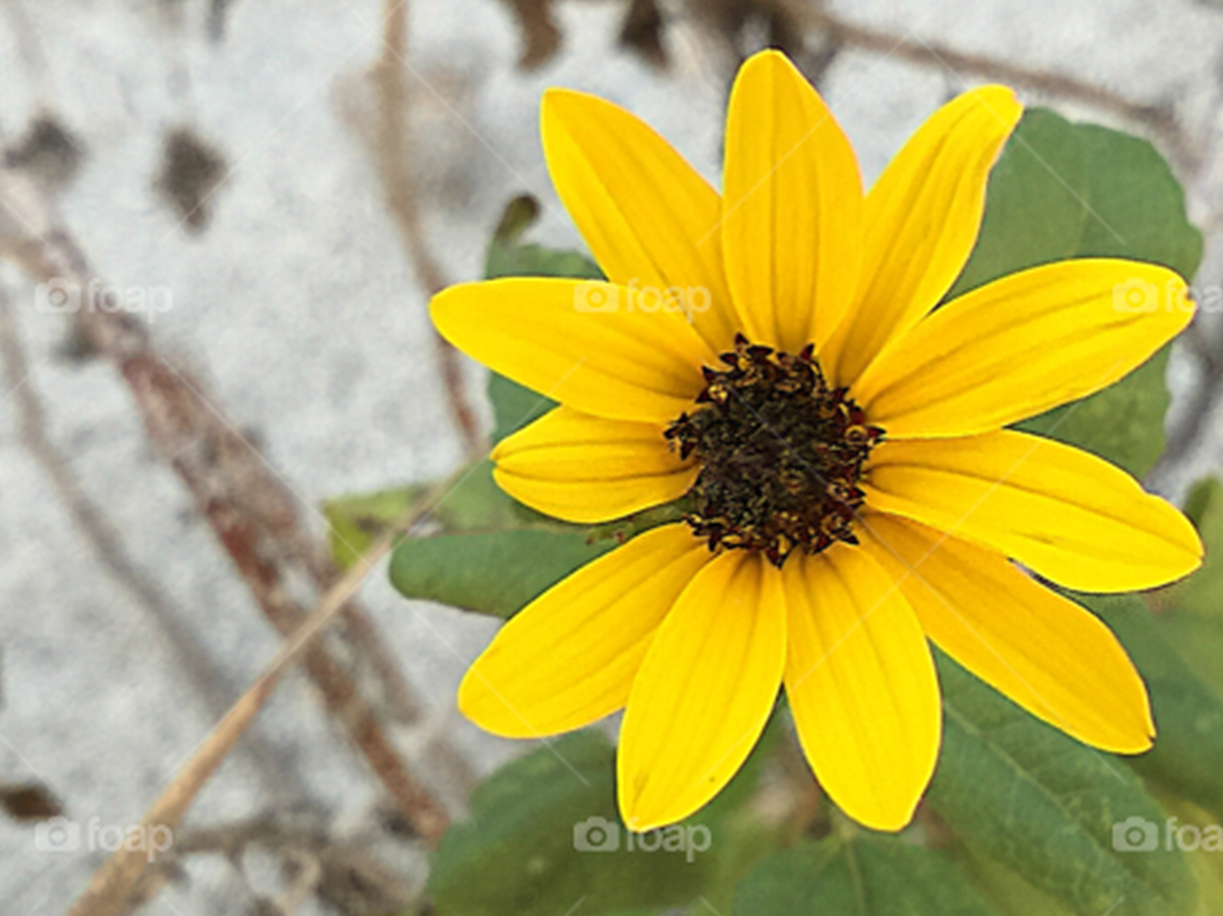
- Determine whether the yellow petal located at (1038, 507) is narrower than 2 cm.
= yes
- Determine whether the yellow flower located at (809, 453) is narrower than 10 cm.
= yes
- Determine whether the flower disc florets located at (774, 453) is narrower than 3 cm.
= yes
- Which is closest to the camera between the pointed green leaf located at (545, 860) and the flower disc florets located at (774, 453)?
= flower disc florets
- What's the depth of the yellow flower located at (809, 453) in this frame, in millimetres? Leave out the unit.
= 176
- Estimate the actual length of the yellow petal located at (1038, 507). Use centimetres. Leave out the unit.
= 2.6
